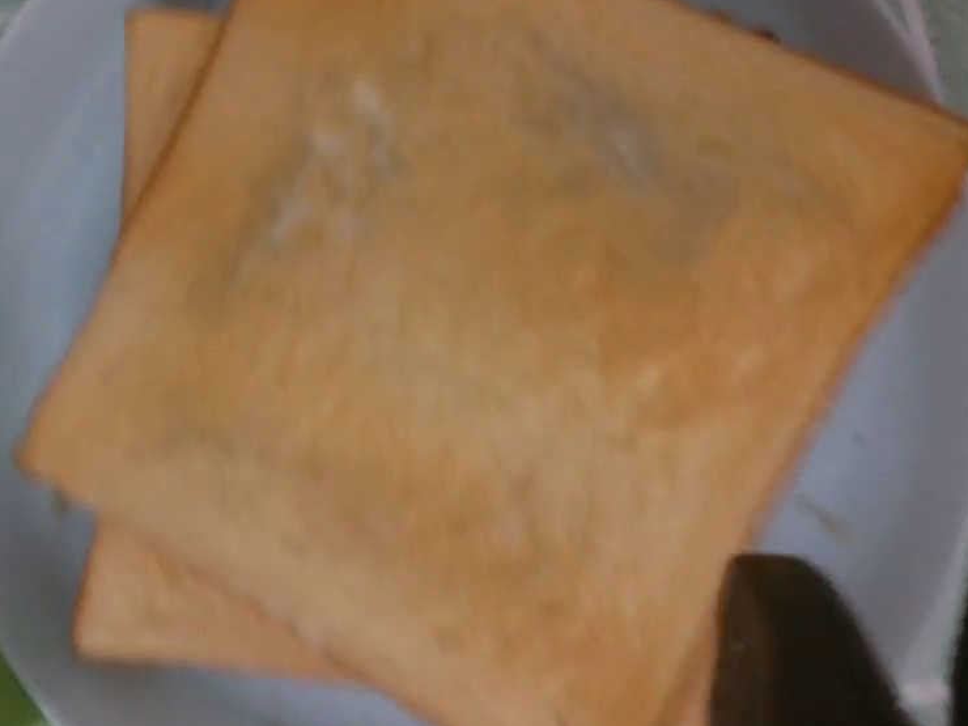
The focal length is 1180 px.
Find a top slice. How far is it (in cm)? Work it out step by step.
Location: (482, 335)
Edges: (156, 174), (783, 472)
Size in pixels = sqrt((783 - 156)**2 + (472 - 174)**2) = 694 px
True size ~ 11.5 cm
Distance from the camera = focal length * true size / size in pixels = 1180 * 11.5 / 694 = 19.6 cm
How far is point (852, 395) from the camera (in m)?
0.218
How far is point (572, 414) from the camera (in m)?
0.192
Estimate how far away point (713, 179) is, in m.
0.187
